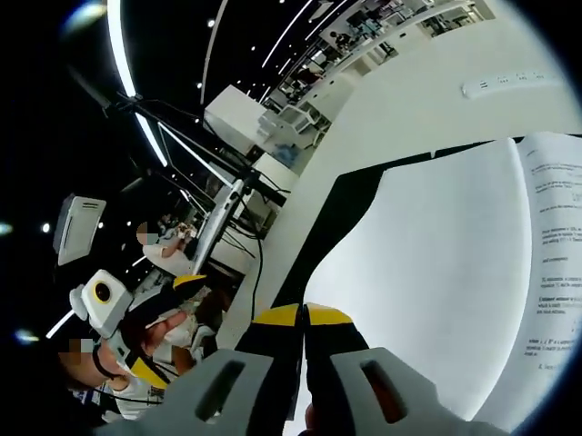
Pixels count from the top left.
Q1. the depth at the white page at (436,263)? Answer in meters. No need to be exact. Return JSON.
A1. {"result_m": 0.12}

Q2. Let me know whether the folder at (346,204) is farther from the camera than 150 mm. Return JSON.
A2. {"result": true}

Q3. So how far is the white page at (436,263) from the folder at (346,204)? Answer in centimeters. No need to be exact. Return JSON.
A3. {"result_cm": 17}

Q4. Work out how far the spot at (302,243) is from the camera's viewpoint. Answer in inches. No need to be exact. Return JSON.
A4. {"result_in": 13}

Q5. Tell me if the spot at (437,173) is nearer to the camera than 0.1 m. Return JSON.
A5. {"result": false}

